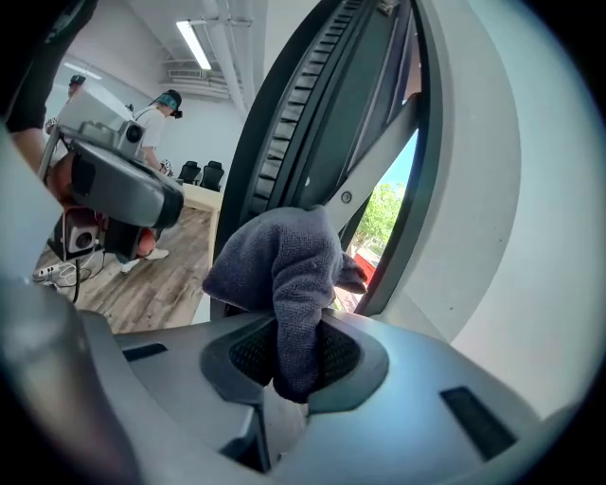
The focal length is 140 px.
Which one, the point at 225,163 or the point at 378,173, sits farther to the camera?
the point at 225,163

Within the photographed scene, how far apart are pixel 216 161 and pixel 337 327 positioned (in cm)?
386.4

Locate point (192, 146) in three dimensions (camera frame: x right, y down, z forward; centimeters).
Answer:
(-265.9, -224.5, 262.5)

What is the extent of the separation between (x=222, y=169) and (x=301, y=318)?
3722mm

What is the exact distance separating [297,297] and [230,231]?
0.260 feet

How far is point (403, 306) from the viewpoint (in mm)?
158

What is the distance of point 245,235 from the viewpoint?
100 millimetres

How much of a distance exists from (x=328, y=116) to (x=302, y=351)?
0.540ft

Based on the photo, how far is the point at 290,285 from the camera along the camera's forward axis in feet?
0.274

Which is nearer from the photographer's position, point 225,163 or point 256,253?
point 256,253

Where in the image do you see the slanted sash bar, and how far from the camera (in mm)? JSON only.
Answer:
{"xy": [375, 162], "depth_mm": 117}

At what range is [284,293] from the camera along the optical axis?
0.082 metres

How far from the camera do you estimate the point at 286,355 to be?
0.074 metres

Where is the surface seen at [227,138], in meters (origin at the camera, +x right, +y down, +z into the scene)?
(-1.692, -2.278, 2.670)

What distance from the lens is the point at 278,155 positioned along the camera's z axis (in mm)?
97

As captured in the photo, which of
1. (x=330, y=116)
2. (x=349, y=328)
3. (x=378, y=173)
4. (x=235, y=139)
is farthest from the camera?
(x=235, y=139)

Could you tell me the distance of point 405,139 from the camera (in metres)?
0.114

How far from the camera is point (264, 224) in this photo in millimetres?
98
